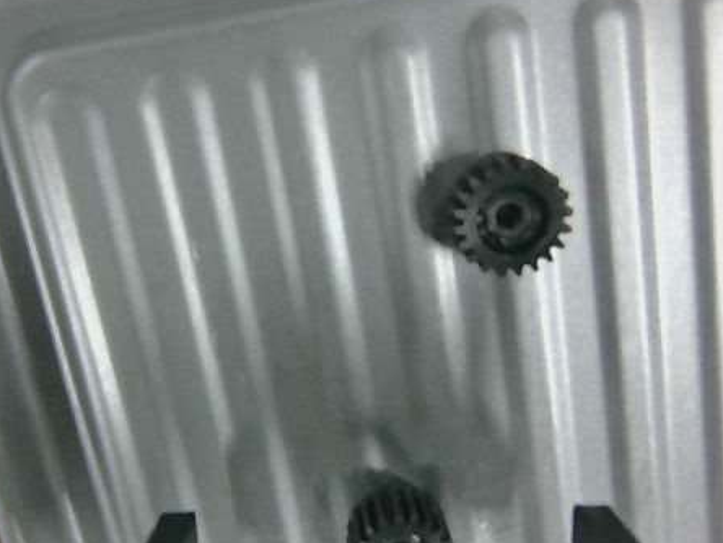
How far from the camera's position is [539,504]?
0.162m

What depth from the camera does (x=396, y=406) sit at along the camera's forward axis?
0.507 ft

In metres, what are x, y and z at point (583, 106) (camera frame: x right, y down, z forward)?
(0.041, -0.030, 0.142)

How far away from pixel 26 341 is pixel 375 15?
9.0 cm

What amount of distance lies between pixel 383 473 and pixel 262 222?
0.058m

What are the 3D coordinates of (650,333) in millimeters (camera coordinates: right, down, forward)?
(58, 12, 154)

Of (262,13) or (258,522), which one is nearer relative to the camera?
(262,13)

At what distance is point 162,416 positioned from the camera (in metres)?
0.151

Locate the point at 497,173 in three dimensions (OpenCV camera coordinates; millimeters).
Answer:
(24, -17, 133)

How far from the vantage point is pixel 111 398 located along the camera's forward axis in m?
0.149

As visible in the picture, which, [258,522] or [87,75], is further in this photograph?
[258,522]

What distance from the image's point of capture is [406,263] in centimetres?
14.7

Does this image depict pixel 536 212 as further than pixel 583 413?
No

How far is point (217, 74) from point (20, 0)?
0.118 feet

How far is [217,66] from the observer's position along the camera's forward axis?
135 mm

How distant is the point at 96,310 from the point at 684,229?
115mm

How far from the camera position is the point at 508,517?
163 millimetres

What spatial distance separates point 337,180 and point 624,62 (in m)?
0.057

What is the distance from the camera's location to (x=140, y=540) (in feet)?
0.517

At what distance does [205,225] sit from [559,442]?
8.5cm

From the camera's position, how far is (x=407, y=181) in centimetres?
14.3
